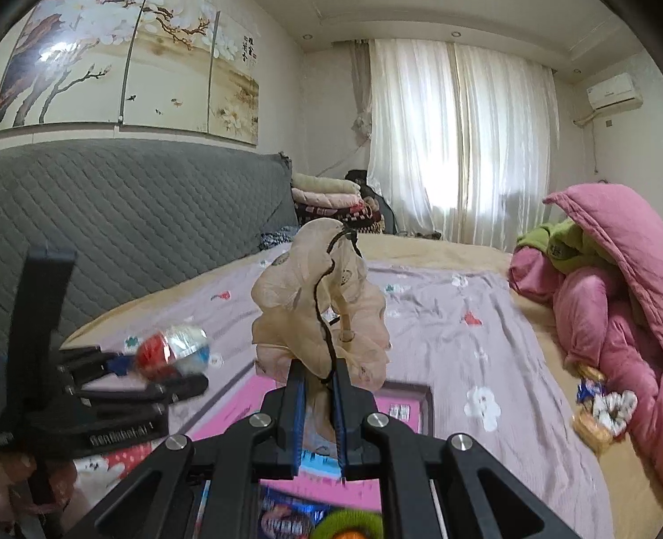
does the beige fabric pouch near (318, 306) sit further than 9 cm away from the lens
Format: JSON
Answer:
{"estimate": true}
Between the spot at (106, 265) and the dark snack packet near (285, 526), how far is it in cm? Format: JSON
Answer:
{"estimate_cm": 83.3}
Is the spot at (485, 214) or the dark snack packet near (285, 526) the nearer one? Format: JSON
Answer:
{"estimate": "dark snack packet near (285, 526)"}
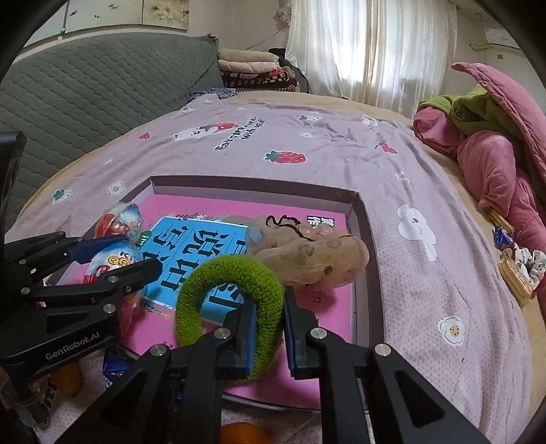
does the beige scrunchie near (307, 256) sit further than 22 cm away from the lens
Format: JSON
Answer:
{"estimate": false}
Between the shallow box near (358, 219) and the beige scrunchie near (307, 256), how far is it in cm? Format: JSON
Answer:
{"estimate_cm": 11.7}
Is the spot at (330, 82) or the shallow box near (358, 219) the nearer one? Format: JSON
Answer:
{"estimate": "shallow box near (358, 219)"}
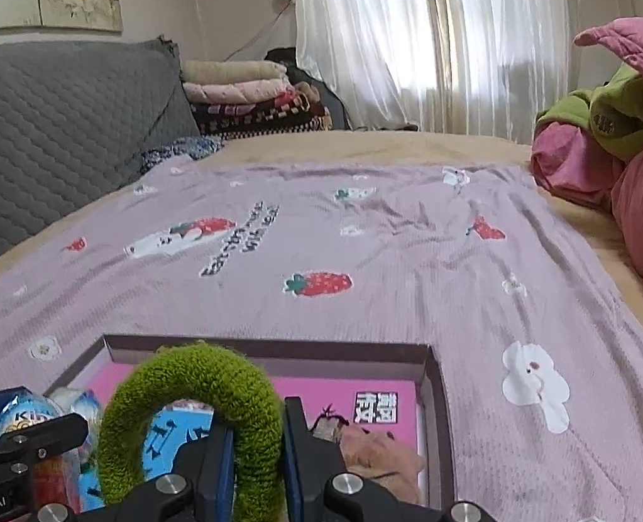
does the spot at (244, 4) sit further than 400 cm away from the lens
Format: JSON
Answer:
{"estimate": false}
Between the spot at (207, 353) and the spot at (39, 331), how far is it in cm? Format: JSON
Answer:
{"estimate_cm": 39.5}
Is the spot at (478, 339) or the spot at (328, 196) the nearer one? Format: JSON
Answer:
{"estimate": "spot at (478, 339)"}
